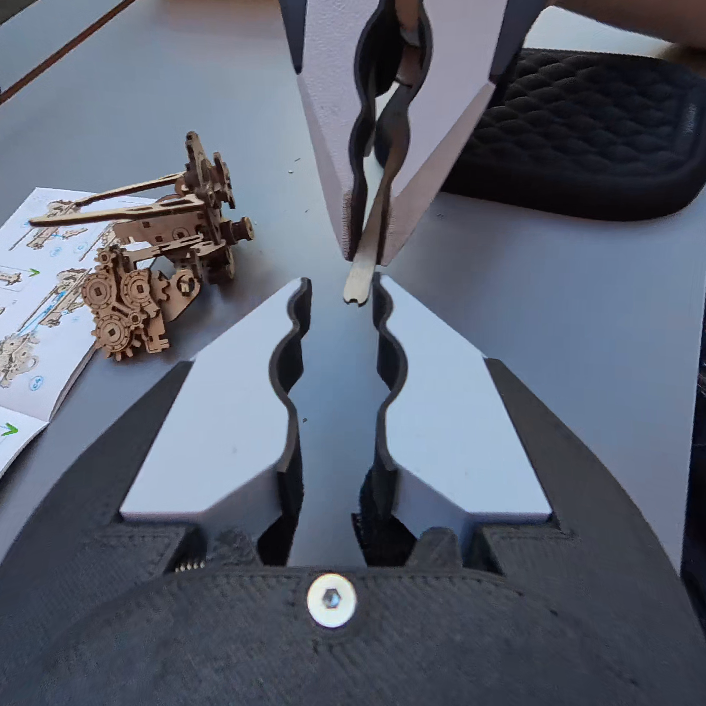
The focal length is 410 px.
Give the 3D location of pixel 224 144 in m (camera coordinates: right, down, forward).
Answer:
(-0.097, -0.158, 0.289)

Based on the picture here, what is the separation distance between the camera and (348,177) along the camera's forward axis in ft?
0.425

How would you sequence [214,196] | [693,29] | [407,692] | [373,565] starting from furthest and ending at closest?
[693,29] > [214,196] > [373,565] > [407,692]

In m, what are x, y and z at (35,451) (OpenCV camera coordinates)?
(-0.156, 0.046, 0.201)

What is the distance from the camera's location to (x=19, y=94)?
1.225ft

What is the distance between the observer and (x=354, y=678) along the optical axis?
0.156 feet

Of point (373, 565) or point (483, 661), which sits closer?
point (483, 661)

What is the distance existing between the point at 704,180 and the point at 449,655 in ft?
0.816

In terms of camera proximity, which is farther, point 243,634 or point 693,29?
point 693,29

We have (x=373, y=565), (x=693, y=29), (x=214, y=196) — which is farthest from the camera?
(x=693, y=29)

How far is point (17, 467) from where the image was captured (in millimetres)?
198

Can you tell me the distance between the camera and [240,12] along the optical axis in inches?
15.03

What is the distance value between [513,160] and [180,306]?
19.3cm

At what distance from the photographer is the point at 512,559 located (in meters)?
0.062

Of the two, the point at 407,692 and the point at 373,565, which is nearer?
the point at 407,692

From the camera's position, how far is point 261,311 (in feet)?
0.364

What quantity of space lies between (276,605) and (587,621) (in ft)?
0.128

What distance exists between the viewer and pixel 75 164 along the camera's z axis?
30.5 cm

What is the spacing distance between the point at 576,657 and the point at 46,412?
0.791 feet

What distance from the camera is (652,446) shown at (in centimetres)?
16.2

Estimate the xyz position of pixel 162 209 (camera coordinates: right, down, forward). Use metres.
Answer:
(-0.092, -0.070, 0.187)

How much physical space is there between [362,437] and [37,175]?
334 millimetres

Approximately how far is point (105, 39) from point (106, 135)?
0.619ft
